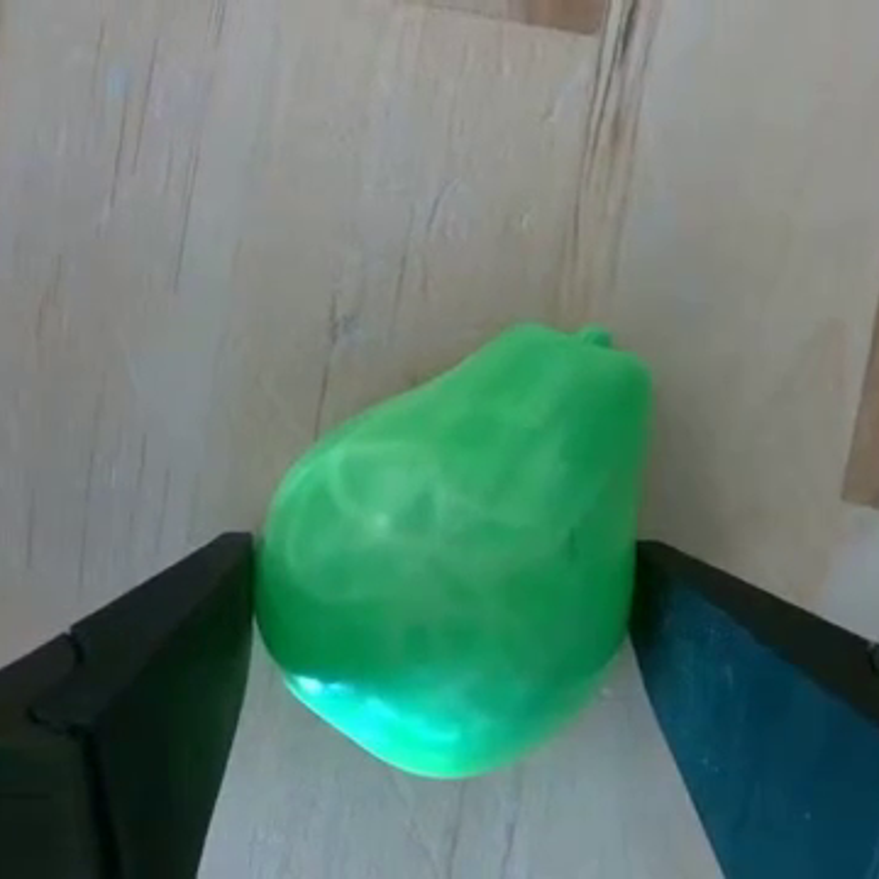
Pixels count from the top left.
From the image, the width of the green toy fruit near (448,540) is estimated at 4.4 cm.
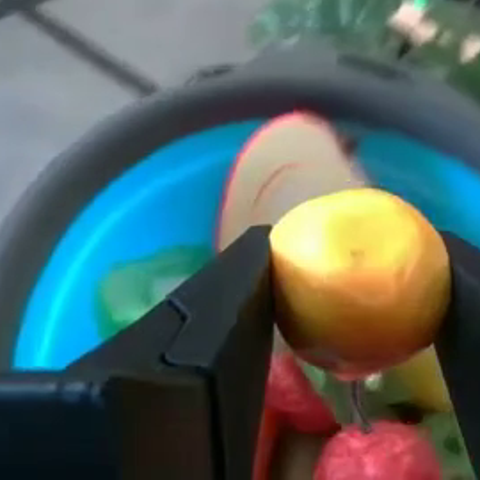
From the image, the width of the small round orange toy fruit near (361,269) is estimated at 2.7 cm.
